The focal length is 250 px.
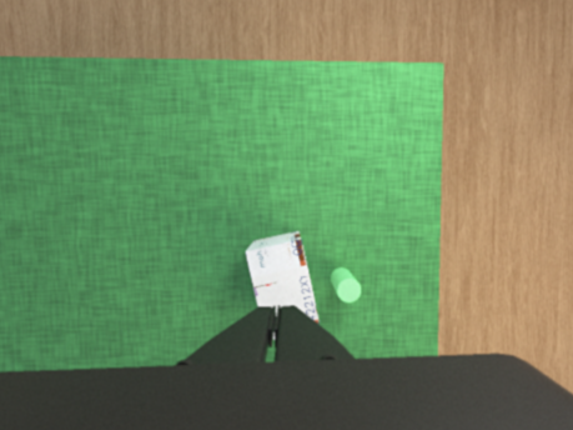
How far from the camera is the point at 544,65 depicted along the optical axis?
1.101m

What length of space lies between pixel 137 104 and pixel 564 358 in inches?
78.77

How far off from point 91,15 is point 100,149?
3.620 ft

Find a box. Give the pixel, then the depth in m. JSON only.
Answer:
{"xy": [281, 273], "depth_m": 0.385}

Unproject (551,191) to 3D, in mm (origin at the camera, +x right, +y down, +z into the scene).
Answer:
(1254, -109, 1142)

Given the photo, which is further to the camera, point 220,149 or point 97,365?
point 97,365

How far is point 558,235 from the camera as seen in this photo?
3.796 feet

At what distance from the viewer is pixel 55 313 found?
49.1cm

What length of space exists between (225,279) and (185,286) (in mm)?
75

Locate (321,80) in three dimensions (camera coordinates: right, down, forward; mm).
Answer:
(64, -246, 455)

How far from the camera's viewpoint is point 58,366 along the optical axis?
49.9 cm

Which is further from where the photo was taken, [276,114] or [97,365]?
[97,365]

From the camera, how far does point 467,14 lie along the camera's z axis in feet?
3.572

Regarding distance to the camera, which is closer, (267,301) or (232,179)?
(267,301)

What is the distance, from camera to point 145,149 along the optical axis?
1.534 ft

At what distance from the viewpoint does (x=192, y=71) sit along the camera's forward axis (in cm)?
45.7

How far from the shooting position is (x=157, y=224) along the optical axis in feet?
1.566

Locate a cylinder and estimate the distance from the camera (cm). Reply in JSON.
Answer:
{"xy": [345, 285], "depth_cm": 41.5}

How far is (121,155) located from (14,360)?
0.426m
